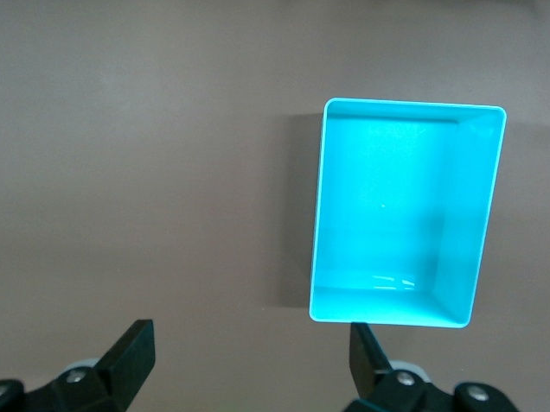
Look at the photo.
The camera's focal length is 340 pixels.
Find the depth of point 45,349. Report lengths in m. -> 0.626 m
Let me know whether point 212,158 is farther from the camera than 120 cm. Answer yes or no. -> No
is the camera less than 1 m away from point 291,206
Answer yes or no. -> Yes
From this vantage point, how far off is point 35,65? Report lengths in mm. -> 536 mm
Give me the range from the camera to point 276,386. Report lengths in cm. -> 63.1 cm
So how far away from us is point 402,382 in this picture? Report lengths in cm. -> 10.1 cm
